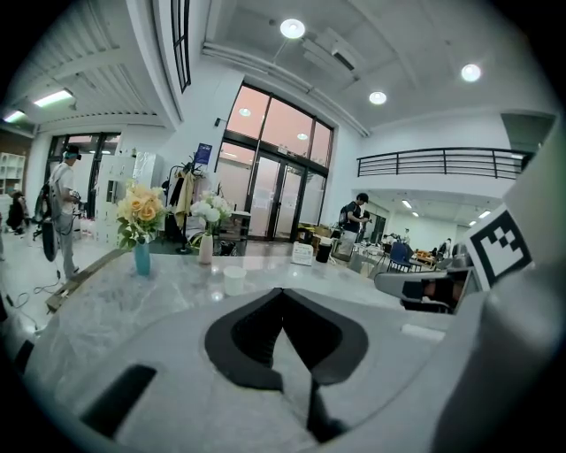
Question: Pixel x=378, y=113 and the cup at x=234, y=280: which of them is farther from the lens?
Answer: Farther: pixel x=378, y=113

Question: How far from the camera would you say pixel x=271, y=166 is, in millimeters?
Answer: 3604 mm from the camera.

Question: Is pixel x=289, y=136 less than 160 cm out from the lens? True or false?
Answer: False

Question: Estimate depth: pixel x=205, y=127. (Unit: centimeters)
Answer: The depth is 239.5 cm.

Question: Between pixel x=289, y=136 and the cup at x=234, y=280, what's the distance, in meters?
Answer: Best guess: 4.388 m.

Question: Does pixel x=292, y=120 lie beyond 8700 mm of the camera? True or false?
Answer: False

